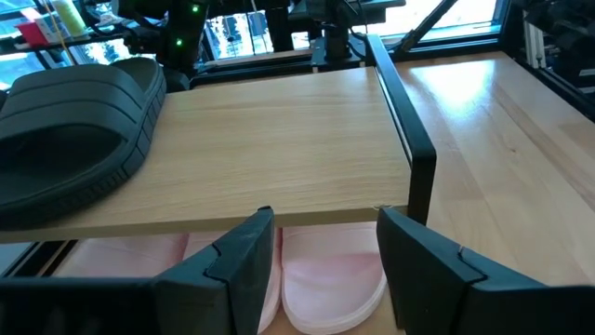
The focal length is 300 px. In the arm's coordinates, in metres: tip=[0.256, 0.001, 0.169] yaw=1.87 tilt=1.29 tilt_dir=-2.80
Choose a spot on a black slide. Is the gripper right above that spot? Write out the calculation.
Black slide: pixel (69, 140)
Going straight down, the gripper lands at: (336, 288)
Gap right in the picture: about -0.192 m
Gap up in the picture: about 0.122 m
Picture right, in the arm's axes = (cos(yaw), sin(yaw)) = (cos(1.87), sin(1.87)) = (-0.295, 0.956)
Picture up, in the arm's axes = (-sin(yaw), cos(yaw)) = (-0.956, -0.295)
Move = gap right * picture right + gap up * picture up = -0.192 * (-0.295, 0.956) + 0.122 * (-0.956, -0.295) = (-0.060, -0.220) m
Goal = tip + move = (0.256, 0.001) + (-0.060, -0.220) = (0.196, -0.219) m
Distance to move = sqrt((-0.060)^2 + (-0.220)^2) = 0.228 m
Lined up (within 0.02 m)? 0.228 >= 0.02, so no
